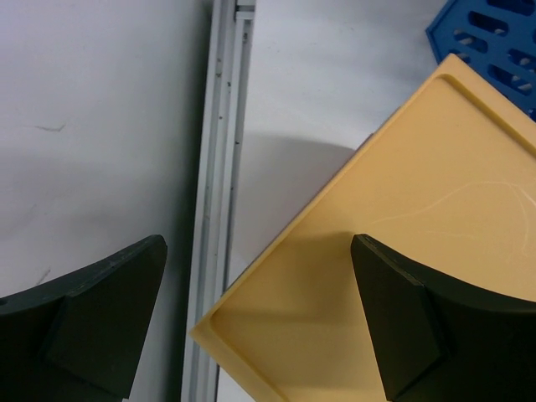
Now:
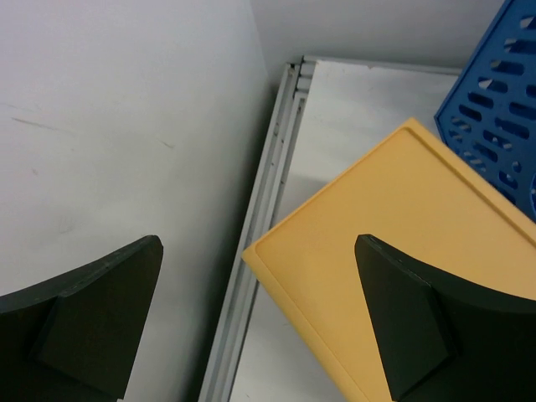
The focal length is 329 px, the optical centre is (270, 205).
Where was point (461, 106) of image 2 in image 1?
[470, 14]
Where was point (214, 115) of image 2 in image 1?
[125, 63]
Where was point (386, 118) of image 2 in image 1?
[363, 39]
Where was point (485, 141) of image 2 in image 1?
[510, 66]
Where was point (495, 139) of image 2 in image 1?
[528, 61]
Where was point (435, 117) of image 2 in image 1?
[428, 31]
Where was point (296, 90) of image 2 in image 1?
[237, 8]
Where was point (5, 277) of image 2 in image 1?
out of view
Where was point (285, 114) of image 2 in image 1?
[227, 45]
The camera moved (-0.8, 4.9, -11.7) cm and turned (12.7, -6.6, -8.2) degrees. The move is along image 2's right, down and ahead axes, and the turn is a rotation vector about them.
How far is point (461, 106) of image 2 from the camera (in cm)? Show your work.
In image 1: (470, 14)
Lens distortion: small
With the camera's turn undone = (470, 14) rotated by (-12.7, 6.6, 8.2) degrees = (525, 122)
Shift in x = 525 - 461 = 64 px
Pixels from centre = 525 - 270 = 255 px
Depth = (focal length * move right - pixels from centre * move ahead) / shift = (329 * (-0.8) - 255 * (-11.7)) / 64 = (-263.2 - (-2983.5)) / 64 = 2720.3 / 64 = 42.5 cm
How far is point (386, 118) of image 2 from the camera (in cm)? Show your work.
In image 1: (363, 39)
Lens distortion: small
With the camera's turn undone = (363, 39) rotated by (-12.7, 6.6, 8.2) degrees = (414, 134)
Shift in x = 414 - 386 = 28 px
Pixels from centre = 414 - 270 = 144 px
Depth = (focal length * move right - pixels from centre * move ahead) / shift = (329 * (-0.8) - 144 * (-11.7)) / 28 = (-263.2 - (-1684.8)) / 28 = 1421.6 / 28 = 50.8 cm
